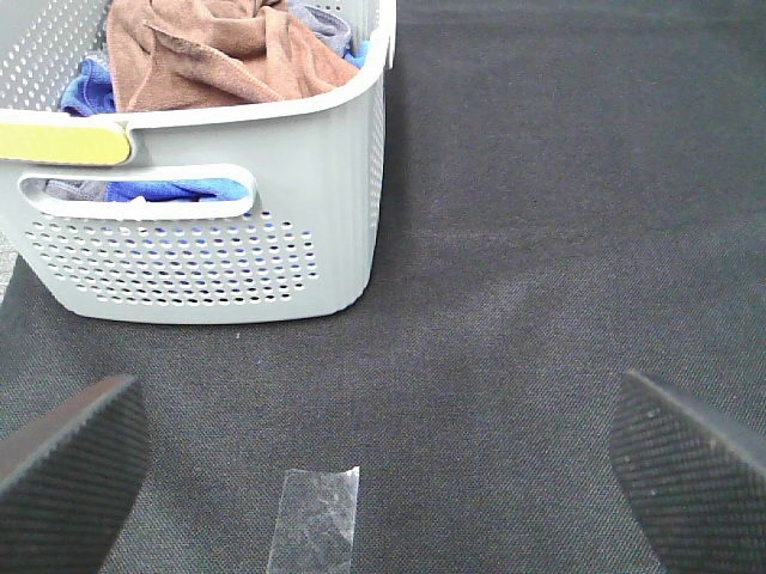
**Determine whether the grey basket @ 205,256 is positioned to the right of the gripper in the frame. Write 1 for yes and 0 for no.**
0

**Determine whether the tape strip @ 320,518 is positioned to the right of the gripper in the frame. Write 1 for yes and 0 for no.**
0

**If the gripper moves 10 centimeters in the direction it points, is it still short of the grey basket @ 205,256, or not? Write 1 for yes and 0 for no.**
1

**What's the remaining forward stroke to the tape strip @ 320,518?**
about 16.5 centimeters

